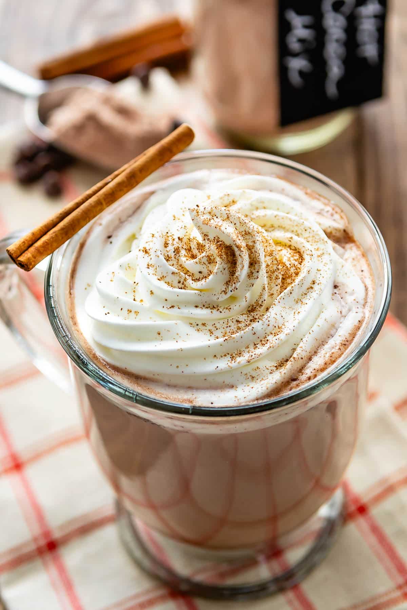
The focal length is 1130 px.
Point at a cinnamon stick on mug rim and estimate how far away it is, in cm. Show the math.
Position in the image: (94, 200)
Endpoints: (14, 260), (191, 128)
Span in the image = sqrt((191 - 14)**2 + (260 - 128)**2) = 221 px
Real span ~ 6.1 cm
Distance from the camera = focal length * real span / span in the image = 1130 * 6.1 / 221 = 31.2 cm
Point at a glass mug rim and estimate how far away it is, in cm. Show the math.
Position in the image: (247, 407)
Endpoints: (81, 368), (386, 253)
Span in the image = sqrt((386 - 81)**2 + (368 - 253)**2) = 326 px
Real span ~ 8.1 cm
Distance from the camera = focal length * real span / span in the image = 1130 * 8.1 / 326 = 28.1 cm
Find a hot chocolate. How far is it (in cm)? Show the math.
Position in the image: (219, 348)
Endpoints: (210, 159), (229, 546)
Span in the image = sqrt((229 - 210)**2 + (546 - 159)**2) = 387 px
Real span ~ 10.1 cm
Distance from the camera = focal length * real span / span in the image = 1130 * 10.1 / 387 = 29.5 cm
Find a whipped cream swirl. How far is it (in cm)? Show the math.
Position in the image: (225, 289)
Endpoints: (78, 316), (352, 265)
Span in the image = sqrt((352 - 78)**2 + (316 - 265)**2) = 279 px
Real span ~ 7.2 cm
Distance from the camera = focal length * real span / span in the image = 1130 * 7.2 / 279 = 29.2 cm
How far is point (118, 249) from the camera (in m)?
0.309
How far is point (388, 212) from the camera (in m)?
0.480
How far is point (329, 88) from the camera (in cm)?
48.4
